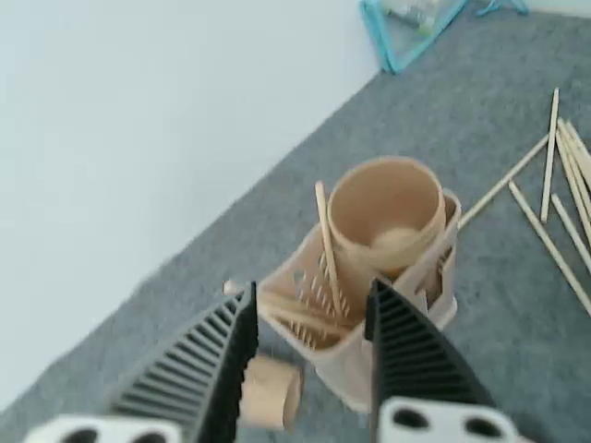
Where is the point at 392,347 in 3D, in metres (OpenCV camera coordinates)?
(0.023, 0.028, 0.096)

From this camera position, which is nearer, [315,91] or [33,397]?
[33,397]

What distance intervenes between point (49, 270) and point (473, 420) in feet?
1.66

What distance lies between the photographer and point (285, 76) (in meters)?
0.57

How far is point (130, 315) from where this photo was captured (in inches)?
18.87

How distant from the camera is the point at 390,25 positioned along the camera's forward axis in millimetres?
626

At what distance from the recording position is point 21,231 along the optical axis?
427 millimetres

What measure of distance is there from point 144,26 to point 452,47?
0.39m

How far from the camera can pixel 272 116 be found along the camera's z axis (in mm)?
587

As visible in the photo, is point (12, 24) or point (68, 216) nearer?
point (12, 24)

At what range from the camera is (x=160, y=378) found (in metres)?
0.09

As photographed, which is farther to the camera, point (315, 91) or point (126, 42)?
point (315, 91)

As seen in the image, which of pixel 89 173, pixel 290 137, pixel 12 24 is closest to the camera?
pixel 12 24

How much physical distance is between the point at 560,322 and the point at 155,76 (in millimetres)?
447

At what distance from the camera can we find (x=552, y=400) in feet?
1.04

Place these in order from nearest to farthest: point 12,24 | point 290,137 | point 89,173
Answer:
1. point 12,24
2. point 89,173
3. point 290,137

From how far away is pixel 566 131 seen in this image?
0.43 meters

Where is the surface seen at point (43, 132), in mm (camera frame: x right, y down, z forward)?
(-236, -86, 395)

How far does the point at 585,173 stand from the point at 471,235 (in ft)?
0.40

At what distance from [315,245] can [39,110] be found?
0.28m

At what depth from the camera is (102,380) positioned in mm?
445

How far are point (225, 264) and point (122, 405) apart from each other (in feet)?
1.31

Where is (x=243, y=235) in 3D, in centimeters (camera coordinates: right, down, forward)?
(-6.0, 1.4, 49.2)
